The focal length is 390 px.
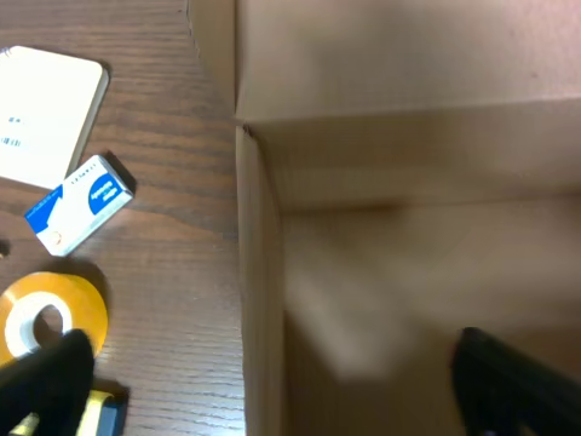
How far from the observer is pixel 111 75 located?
9.45 inches

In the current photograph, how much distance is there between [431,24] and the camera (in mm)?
125

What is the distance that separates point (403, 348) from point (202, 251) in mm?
115

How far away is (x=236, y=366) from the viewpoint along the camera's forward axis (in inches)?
7.85

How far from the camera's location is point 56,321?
0.682ft

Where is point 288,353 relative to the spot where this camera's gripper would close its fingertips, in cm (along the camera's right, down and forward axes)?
(0.5, 3.4, 10.4)

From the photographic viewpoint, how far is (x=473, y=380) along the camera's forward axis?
8.0 centimetres

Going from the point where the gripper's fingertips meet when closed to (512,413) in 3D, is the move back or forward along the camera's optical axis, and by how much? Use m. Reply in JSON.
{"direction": "back", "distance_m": 0.028}

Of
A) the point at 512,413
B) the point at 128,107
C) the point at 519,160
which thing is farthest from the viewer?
the point at 128,107

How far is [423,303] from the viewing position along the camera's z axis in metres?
0.202

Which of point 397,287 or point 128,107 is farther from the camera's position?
point 128,107

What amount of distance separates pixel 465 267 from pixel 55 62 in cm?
26.2

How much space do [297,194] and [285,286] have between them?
0.052 meters

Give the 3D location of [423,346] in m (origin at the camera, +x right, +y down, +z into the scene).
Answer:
(0.065, 0.063, 0.197)

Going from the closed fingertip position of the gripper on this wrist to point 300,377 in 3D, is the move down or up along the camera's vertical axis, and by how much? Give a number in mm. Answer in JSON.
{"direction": "down", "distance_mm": 45}

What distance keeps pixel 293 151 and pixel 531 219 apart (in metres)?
0.142

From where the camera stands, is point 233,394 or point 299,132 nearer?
point 299,132

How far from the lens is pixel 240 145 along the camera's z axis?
0.118 metres

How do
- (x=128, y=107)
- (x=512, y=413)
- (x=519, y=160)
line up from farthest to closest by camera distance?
(x=128, y=107) → (x=519, y=160) → (x=512, y=413)

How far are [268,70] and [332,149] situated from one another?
0.118 ft

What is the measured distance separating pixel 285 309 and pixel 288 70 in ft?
0.408

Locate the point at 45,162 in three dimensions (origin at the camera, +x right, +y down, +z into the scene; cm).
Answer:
(-14.1, -3.2, 21.7)

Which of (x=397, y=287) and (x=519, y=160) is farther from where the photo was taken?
(x=397, y=287)

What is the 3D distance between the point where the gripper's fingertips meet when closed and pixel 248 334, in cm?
1.2

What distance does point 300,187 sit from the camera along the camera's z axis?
177 mm

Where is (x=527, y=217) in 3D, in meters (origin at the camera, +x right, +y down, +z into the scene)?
(0.122, 0.000, 0.208)

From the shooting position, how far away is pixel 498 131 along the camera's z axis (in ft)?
0.441
